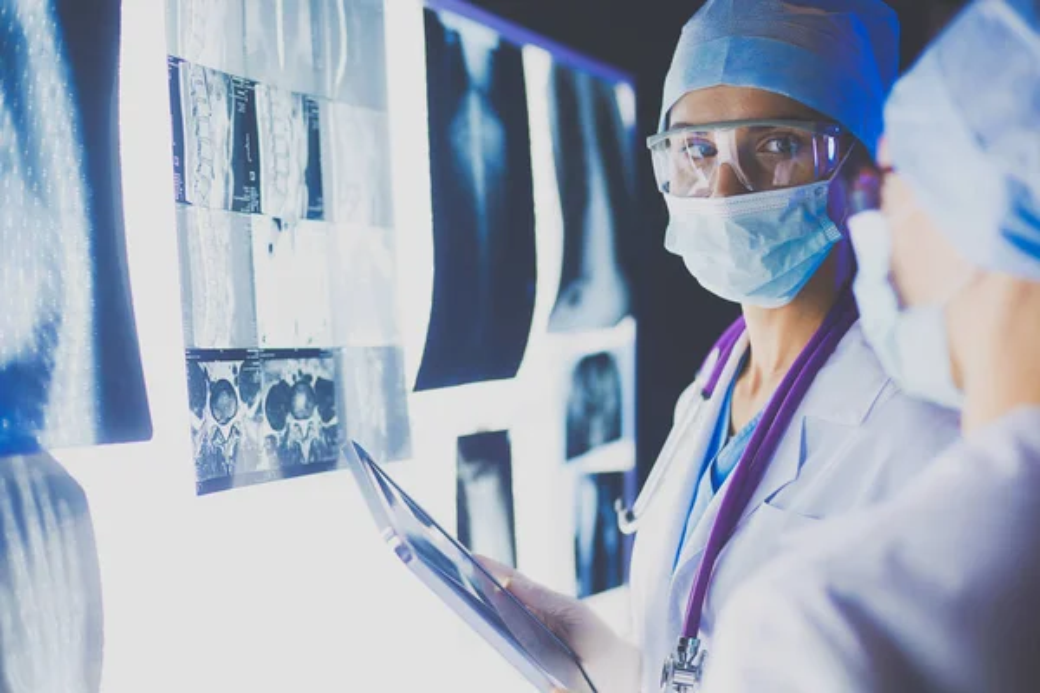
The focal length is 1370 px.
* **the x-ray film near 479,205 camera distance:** 135.1 centimeters
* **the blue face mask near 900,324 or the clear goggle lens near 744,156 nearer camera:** the blue face mask
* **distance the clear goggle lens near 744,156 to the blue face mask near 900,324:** 32.2 centimeters
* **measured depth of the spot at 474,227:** 134.5 centimeters
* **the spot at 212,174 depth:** 105.4 centimeters
